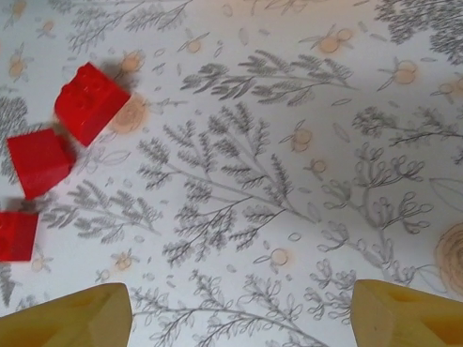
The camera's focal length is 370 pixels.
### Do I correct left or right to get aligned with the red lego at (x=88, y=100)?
left

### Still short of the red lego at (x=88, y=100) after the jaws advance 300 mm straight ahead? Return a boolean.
false

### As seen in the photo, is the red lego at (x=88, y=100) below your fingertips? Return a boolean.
false

